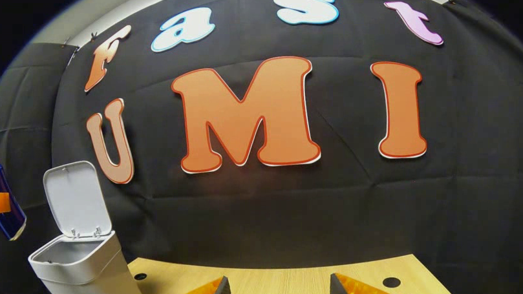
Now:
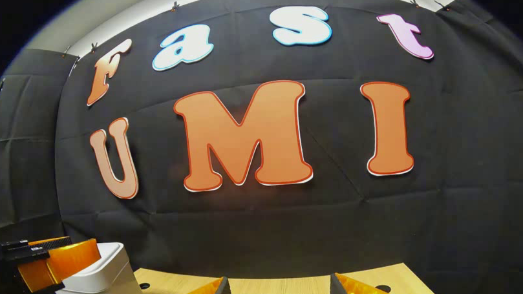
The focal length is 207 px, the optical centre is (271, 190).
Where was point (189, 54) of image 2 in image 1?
[189, 35]
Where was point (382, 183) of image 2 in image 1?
[393, 167]
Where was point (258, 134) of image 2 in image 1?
[261, 111]
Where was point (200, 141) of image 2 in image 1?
[199, 119]
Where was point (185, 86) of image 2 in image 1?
[184, 65]
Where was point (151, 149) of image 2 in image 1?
[148, 130]
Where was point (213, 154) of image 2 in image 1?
[213, 133]
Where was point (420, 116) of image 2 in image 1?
[431, 100]
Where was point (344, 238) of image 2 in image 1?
[352, 226]
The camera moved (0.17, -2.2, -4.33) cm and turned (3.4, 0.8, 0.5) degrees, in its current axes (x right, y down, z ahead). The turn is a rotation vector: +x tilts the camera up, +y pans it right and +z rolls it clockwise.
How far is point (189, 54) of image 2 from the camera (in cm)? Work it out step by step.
Same point in image 1: (189, 35)
Lens distortion: too large to triangulate
Depth by eye ≈ 51.7 cm
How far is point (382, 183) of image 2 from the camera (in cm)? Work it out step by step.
Same point in image 1: (393, 167)
Lens distortion: too large to triangulate
Depth by eye ≈ 53.7 cm
